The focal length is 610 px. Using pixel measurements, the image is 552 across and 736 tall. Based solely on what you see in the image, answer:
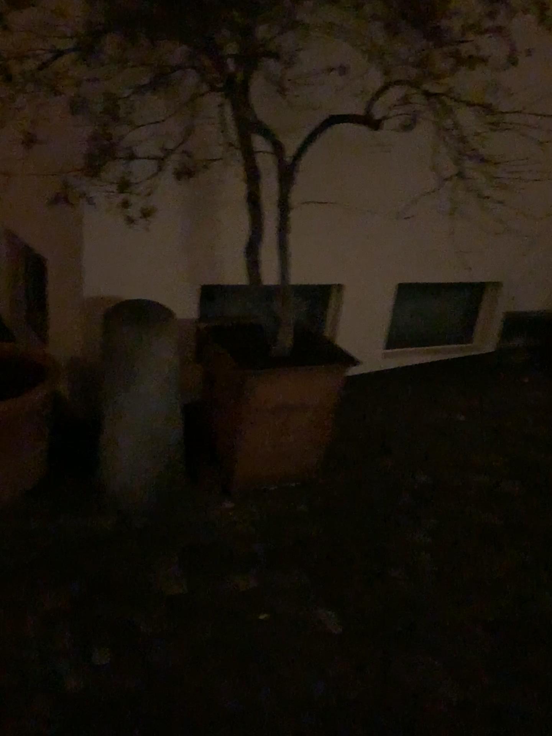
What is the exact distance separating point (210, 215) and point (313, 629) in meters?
1.65

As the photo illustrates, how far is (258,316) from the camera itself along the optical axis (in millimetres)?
2762

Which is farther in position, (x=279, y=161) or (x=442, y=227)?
(x=442, y=227)

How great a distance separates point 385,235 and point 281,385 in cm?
116

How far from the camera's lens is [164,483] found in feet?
7.68

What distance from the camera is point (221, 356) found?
7.75 feet

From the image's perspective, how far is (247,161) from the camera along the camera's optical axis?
1961 mm

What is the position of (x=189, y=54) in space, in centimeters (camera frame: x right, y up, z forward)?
(-27, 97, 194)

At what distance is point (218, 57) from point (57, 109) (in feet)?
1.67

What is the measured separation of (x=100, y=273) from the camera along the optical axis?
247cm

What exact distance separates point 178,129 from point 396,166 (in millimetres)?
1200

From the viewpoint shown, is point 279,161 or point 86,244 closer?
point 279,161

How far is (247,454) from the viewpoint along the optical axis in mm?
2299

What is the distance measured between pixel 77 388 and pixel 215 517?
82 centimetres

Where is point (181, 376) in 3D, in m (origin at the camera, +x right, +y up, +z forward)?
(-0.35, -0.06, 2.25)

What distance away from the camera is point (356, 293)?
308 centimetres

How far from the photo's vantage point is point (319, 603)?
1919mm

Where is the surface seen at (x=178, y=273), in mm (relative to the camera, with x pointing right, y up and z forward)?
(-409, 367, 2580)

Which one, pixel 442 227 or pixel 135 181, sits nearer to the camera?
pixel 135 181

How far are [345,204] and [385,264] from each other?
1.45 ft

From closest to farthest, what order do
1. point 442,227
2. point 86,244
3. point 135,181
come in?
1. point 135,181
2. point 86,244
3. point 442,227

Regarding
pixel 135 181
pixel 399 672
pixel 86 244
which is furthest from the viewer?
pixel 86 244

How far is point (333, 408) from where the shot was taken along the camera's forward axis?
2.91 metres
